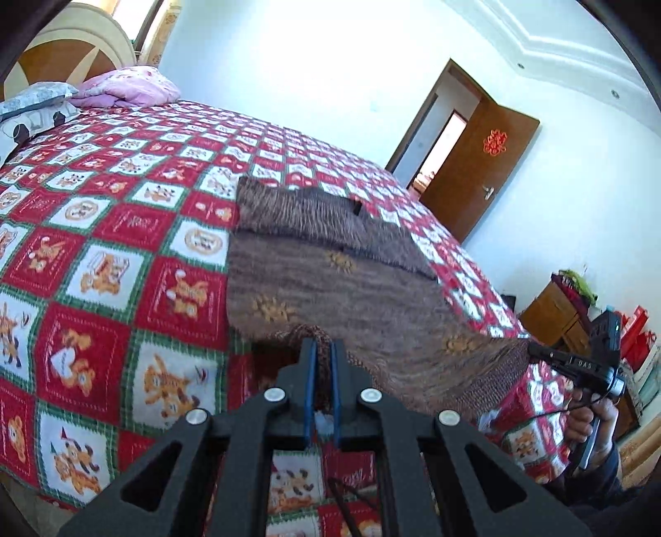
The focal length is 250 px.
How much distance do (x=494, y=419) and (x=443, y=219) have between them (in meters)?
2.70

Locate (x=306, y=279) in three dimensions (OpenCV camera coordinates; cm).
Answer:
(-2.2, -0.3, 32.2)

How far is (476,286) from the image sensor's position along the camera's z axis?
0.62 metres

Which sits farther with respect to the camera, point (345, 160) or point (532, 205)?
point (532, 205)

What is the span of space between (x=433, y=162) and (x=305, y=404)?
16.022 feet

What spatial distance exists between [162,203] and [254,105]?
2.06 meters

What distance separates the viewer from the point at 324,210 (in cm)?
48.3

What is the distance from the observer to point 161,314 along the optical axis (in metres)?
0.19

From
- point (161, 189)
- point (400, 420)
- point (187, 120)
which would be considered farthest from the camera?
point (187, 120)

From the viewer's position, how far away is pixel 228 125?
80.2 centimetres

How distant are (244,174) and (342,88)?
2011mm

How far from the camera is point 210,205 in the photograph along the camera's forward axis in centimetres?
35.4

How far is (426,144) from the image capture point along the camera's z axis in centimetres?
372.4

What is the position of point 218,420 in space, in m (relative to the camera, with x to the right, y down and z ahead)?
(-0.033, 0.044, 0.065)

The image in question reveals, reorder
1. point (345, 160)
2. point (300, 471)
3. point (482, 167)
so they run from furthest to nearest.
point (482, 167) → point (345, 160) → point (300, 471)

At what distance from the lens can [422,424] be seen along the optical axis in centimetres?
6.6

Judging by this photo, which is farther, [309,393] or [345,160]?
[345,160]

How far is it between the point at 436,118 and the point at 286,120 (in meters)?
3.07

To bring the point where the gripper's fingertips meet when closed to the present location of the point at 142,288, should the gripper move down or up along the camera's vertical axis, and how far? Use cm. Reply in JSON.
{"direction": "up", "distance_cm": 2.7}

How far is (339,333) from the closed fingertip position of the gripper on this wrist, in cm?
15.5

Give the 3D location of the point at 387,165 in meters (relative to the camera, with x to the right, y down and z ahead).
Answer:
(0.674, -1.227, 2.412)

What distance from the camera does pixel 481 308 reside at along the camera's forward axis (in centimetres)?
52.1

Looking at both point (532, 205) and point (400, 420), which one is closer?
point (400, 420)

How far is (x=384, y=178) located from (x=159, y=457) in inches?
50.60

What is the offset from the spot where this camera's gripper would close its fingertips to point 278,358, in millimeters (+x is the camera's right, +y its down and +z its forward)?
(-42, 37, 94)

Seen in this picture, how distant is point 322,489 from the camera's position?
6.63 inches

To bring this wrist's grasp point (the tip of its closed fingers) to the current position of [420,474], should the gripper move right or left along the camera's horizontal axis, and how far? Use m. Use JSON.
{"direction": "right", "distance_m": 0.023}
